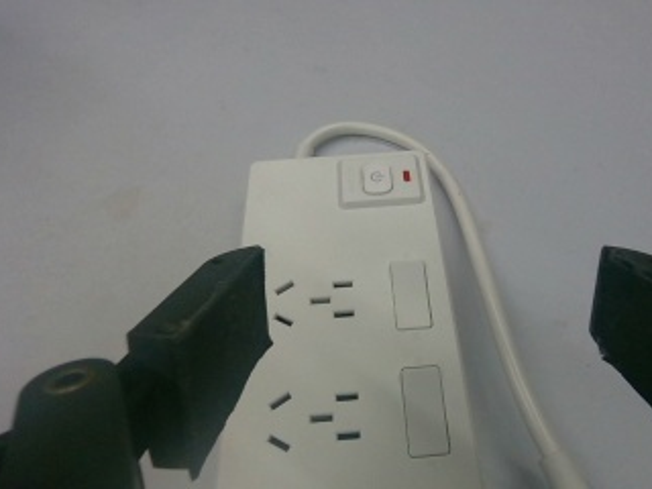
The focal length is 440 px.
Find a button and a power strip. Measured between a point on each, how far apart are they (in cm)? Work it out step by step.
Button: pixel (420, 377), depth ~ 15.7 cm
Power strip: pixel (351, 416), depth ~ 15.2 cm
Offset in the image plane ~ 2.7 cm
Depth offset = 15.7 - 15.2 = 0.5 cm
Total distance = sqrt(offset in the image plane**2 + depth offset**2) = sqrt(2.7**2 + 0.5**2) = 2.7 cm
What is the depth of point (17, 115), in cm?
26.7
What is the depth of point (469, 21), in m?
0.313
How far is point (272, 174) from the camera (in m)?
0.209
